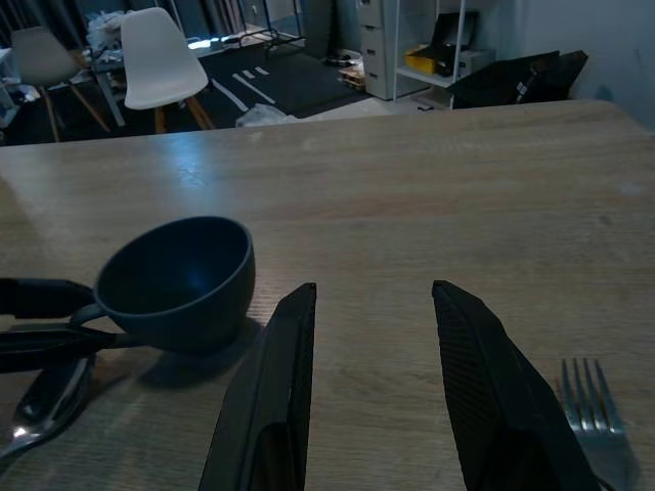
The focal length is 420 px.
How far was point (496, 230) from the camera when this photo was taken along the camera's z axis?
13.21 inches

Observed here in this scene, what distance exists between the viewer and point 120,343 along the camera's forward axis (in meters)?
0.256

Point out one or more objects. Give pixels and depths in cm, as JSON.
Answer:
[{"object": "metal fork", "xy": [591, 427], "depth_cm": 20.1}]

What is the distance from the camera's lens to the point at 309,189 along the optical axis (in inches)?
17.03

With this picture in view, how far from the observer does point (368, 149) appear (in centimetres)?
48.7

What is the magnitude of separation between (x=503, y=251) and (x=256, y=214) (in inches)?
8.92

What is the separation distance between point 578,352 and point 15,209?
23.59 inches

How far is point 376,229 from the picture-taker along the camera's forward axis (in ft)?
1.178

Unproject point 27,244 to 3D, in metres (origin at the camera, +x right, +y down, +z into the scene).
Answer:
(-0.320, 0.000, 0.432)

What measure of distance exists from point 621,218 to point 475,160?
0.149m

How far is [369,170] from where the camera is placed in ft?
1.471

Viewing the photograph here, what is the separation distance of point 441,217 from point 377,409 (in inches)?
7.49

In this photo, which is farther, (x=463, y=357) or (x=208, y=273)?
(x=208, y=273)

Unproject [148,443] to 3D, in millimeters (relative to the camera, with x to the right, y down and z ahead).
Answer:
(-102, 110, 230)

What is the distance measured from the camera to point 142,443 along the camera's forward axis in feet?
0.755

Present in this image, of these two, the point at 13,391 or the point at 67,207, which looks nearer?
the point at 13,391

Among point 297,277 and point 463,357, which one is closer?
point 463,357

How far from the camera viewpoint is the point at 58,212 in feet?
1.580
